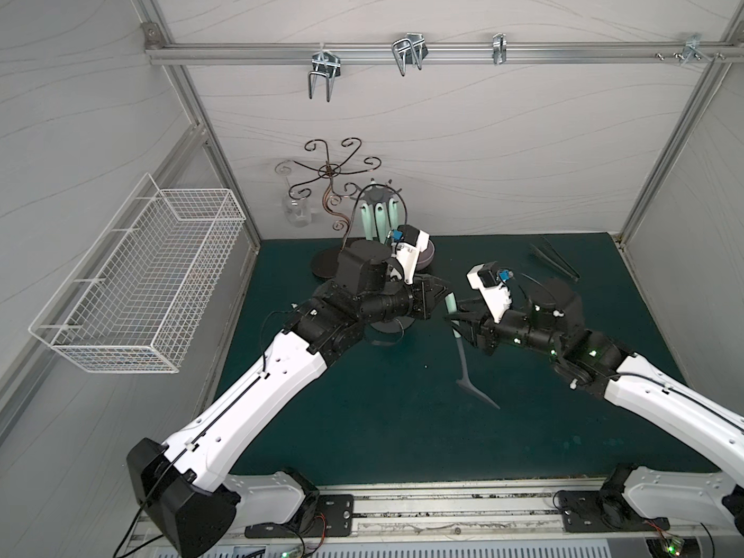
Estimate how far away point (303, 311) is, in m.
0.503
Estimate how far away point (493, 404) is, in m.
0.800
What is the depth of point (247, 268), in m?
1.214
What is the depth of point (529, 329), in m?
0.599
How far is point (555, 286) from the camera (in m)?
0.553
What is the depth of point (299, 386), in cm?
47.9
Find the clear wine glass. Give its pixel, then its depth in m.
(294, 208), 1.007 m
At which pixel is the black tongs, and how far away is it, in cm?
(565, 269), 115.9 cm
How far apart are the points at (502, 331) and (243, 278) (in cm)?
89.9
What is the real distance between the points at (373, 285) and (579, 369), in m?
0.307
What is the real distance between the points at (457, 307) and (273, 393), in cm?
35.8
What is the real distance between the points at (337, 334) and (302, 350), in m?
0.046
